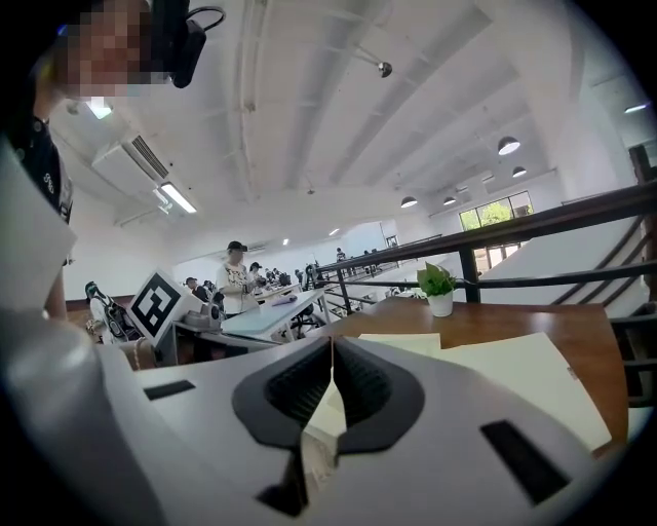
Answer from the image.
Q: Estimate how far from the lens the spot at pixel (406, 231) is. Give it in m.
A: 5.249 m
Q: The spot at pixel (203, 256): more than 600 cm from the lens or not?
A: No
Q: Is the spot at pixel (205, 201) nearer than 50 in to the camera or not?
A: No
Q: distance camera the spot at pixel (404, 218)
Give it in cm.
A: 523.8 cm
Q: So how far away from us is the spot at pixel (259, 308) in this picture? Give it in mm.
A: 1588 mm
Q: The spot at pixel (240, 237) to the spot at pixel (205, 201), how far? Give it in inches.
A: 52.3 in
